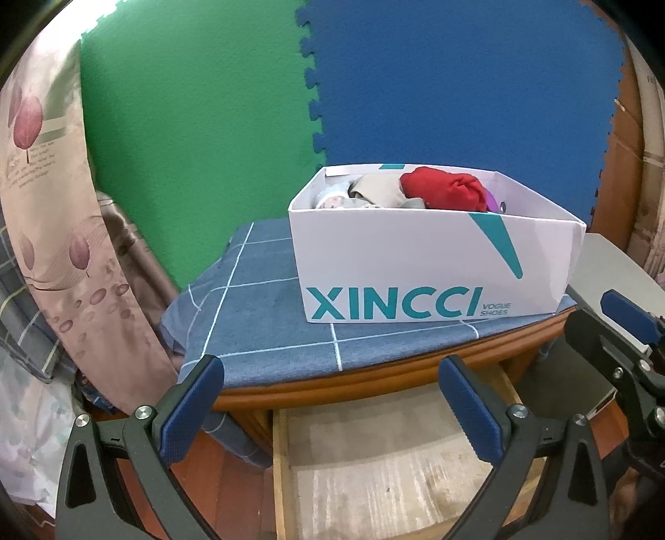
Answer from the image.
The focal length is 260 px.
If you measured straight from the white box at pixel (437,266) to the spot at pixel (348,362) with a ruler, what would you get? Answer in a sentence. I'd say 4.1in.
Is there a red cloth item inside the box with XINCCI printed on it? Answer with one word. Yes
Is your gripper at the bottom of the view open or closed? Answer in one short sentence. The gripper is open.
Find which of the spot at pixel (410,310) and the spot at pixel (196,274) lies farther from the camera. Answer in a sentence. The spot at pixel (196,274), it's more distant.
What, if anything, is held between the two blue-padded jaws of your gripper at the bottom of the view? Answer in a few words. Nothing at all
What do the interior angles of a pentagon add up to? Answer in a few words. 540 degrees
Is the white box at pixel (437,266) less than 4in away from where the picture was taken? nope
